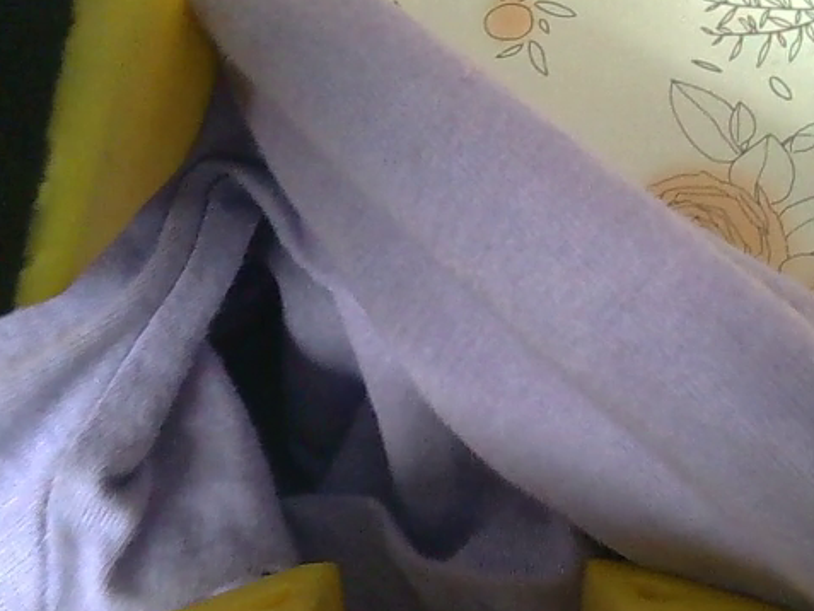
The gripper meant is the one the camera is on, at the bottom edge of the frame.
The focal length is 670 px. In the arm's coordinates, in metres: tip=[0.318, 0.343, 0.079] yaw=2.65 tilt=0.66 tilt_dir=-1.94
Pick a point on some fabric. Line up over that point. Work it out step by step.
Fabric: at (526, 374)
Spot straight below the gripper: (463, 588)
Offset right in the picture ≈ 0.010 m
Offset up in the picture ≈ 0.027 m
Picture right, in the arm's axes = (cos(yaw), sin(yaw)) = (cos(2.65), sin(2.65)) = (-0.882, 0.472)
Picture up, in the arm's axes = (-sin(yaw), cos(yaw)) = (-0.472, -0.882)
Move = offset right × picture right + offset up × picture up = 0.010 × (-0.882, 0.472) + 0.027 × (-0.472, -0.882) = (-0.022, -0.019) m
Goal = tip + move = (0.318, 0.343) + (-0.022, -0.019) = (0.296, 0.324) m
Distance to move = √((-0.022)² + (-0.019)²) = 0.029 m
Lined up before moving (within 0.02 m)? 0.029 ≥ 0.02, so no
